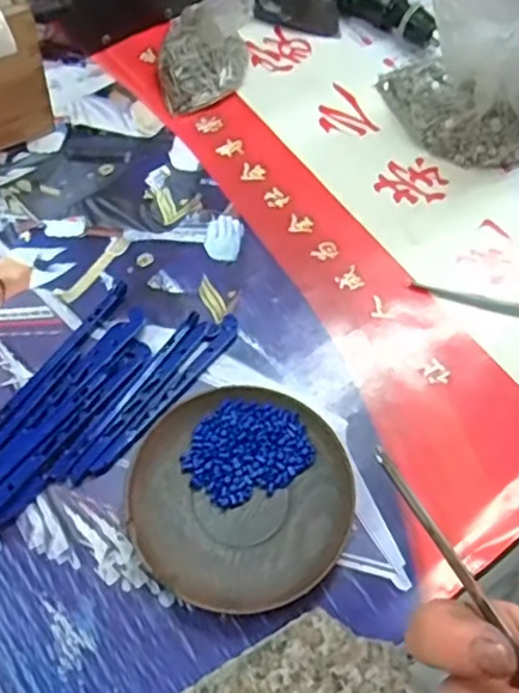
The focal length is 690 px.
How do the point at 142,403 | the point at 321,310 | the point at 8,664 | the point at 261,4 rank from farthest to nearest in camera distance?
the point at 261,4, the point at 321,310, the point at 142,403, the point at 8,664

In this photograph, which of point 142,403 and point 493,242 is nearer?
point 142,403

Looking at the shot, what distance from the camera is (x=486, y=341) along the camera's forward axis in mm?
429

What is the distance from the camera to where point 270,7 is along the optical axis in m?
0.554

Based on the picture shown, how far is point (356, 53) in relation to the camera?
1.835 feet

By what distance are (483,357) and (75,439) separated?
9.76 inches

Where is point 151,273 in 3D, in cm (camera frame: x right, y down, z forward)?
(-6.9, -4.7, 44.0)

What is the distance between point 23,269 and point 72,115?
0.140 meters

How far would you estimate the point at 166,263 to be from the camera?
44.3cm

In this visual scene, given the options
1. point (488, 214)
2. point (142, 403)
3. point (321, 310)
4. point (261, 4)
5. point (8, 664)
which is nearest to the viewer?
point (8, 664)

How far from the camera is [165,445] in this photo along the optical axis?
37.3 cm

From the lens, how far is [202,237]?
455 mm

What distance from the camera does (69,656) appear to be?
12.94 inches

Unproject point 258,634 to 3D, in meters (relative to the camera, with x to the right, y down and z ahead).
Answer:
(0.000, 0.140, 0.338)

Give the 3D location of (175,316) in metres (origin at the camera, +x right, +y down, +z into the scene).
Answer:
(-0.052, -0.018, 0.421)

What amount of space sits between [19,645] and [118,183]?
291mm

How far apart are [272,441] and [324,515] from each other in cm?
4.8

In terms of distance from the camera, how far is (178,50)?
19.73 inches

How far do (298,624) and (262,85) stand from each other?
391mm

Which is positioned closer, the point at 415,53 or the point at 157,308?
the point at 157,308

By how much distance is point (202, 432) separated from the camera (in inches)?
14.83

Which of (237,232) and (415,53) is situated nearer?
(237,232)

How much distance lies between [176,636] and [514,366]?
0.251 metres
